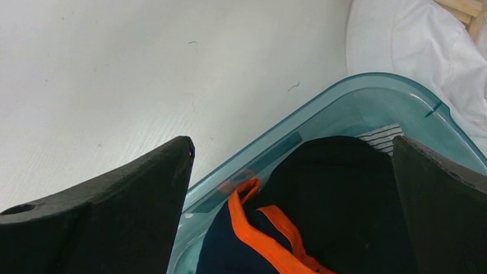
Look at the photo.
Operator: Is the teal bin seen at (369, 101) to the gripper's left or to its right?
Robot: Right.
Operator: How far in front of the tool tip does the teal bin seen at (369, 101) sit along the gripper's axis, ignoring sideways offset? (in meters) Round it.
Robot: 0.14 meters.
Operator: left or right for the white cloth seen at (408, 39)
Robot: Right.
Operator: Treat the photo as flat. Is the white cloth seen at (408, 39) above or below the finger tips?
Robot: Above.
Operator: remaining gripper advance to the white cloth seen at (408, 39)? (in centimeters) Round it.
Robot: 23 centimeters.
